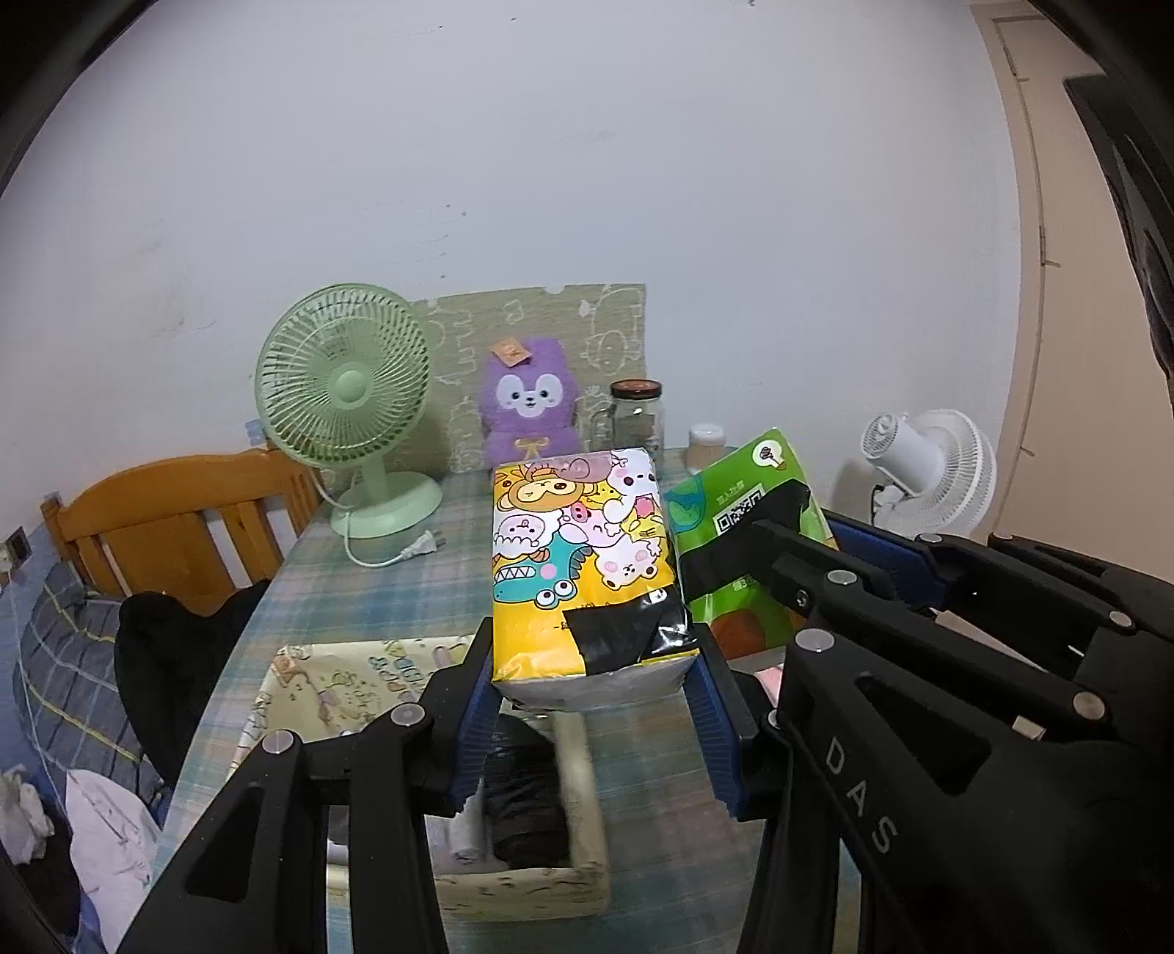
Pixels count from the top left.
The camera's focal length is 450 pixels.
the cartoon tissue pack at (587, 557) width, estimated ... 5cm
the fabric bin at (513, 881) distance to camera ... 13cm
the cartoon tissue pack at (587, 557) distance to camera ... 12cm
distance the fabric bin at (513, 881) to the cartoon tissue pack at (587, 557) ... 14cm
